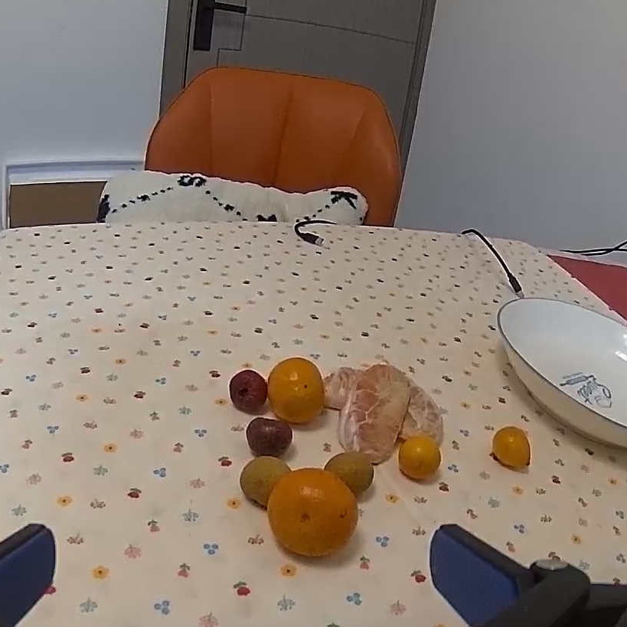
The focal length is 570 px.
What's the actual width across the large orange near (313,510) (metres)? Answer: 0.043 meters.
Find which of the large orange near (313,510) and the white bowl lies farther from the camera. Answer: The white bowl.
